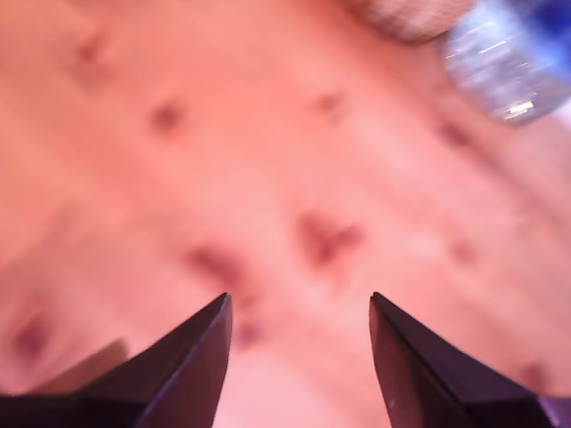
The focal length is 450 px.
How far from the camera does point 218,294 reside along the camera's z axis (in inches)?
10.29

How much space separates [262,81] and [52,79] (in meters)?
0.15

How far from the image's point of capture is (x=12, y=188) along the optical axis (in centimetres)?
24.0

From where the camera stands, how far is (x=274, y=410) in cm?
24.3

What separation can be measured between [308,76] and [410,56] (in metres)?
0.16

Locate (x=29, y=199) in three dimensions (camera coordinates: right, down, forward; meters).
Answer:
(-0.136, -0.008, 0.242)

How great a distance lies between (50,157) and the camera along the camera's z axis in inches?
10.14

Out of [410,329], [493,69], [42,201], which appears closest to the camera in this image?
[410,329]

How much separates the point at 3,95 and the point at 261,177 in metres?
0.16

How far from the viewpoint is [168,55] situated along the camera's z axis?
33.4 centimetres

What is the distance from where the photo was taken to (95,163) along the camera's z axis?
268 millimetres

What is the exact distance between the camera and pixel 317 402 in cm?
25.5

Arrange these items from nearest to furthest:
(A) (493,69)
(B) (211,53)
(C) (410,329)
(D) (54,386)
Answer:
(C) (410,329) < (D) (54,386) < (B) (211,53) < (A) (493,69)

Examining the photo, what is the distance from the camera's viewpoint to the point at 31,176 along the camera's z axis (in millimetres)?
248

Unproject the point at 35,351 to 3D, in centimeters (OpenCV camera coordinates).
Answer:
(-11.6, 6.4, 21.0)

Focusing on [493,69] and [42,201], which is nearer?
[42,201]

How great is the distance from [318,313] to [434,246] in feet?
0.43

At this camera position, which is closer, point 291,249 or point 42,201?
point 42,201

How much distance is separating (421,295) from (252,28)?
0.873 feet

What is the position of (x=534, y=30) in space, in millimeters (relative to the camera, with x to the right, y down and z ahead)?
(236, -174, 420)

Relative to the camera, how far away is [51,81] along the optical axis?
28.1 cm

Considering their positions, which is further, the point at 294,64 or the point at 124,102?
the point at 294,64

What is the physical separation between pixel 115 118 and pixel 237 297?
138 mm
